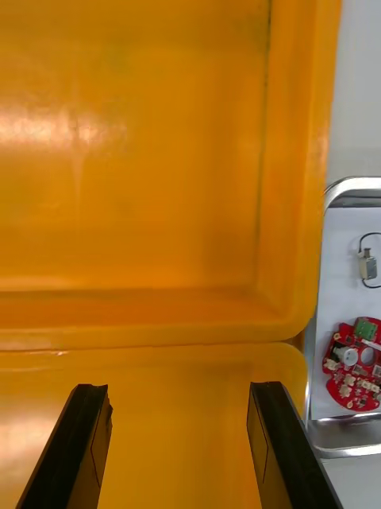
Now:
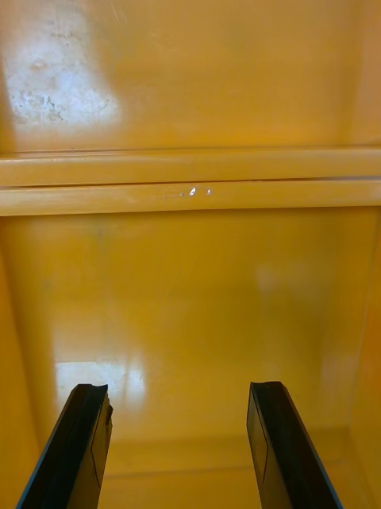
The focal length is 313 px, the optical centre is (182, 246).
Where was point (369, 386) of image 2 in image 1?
[251, 494]
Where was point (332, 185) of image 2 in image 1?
[180, 350]
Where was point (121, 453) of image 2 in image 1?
out of view
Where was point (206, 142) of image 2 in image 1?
[95, 286]
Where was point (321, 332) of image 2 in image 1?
[207, 443]
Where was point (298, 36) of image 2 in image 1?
[172, 205]
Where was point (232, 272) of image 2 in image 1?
[121, 394]
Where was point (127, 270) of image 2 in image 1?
[22, 394]
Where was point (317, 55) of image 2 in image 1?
[189, 219]
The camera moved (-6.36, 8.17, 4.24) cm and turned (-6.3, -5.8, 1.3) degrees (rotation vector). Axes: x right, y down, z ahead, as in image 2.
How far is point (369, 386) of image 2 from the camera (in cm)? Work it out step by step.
Same point in image 1: (251, 494)
Lens distortion: small
Corrected for the turn = (251, 494) rotated by (6.3, 5.8, -1.3) degrees = (283, 446)
Shift in x = 283 − 369 = -86 px
Pixels from centre = 283 − 182 = 101 px
Depth = (focal length × move right − pixels from centre × move ahead) ÷ shift = (313 × (-6.36) − 101 × 4.24) ÷ (-86) = (-1990.68 − 428.24) ÷ (-86) = -2418.92 ÷ (-86) = 28.1 cm
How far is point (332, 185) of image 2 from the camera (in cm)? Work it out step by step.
Same point in image 1: (180, 350)
Lens distortion: small
Corrected for the turn = (180, 350) rotated by (6.3, 5.8, -1.3) degrees = (213, 313)
Shift in y = 313 − 185 = 128 px
Pixels from centre = 313 − 246 = 67 px
Depth = (focal length × move down − pixels from centre × move ahead) ÷ shift = (313 × 8.17 − 67 × 4.24) ÷ 128 = (2557.21 − 284.08) ÷ 128 = 2273.13 ÷ 128 = 17.8 cm
